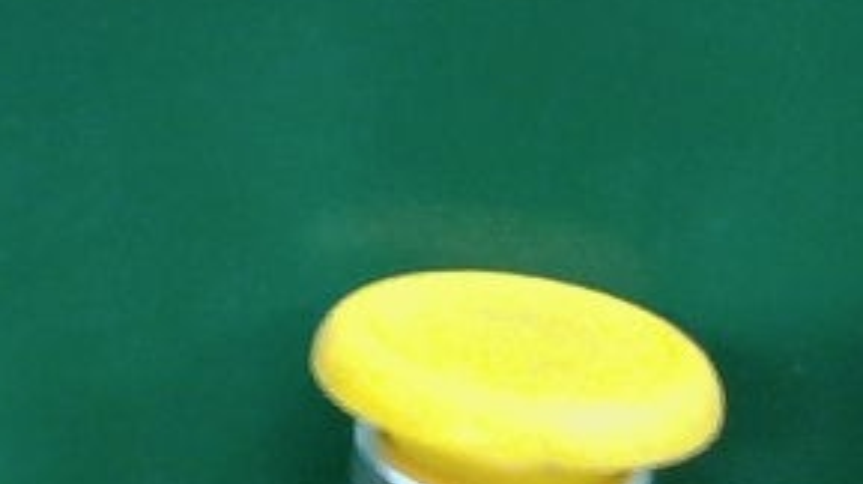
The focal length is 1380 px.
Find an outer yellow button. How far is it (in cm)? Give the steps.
Position in the image: (521, 392)
Edge pixels: (326, 391), (721, 391)
Span in pixels = 721 − 326 = 395 px
True span ≈ 3.8 cm
Depth = focal length × true span / span in pixels = 1380 × 3.8 / 395 = 13.3 cm
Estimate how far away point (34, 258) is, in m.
0.140
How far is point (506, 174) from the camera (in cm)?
14.0
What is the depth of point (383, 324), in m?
0.135
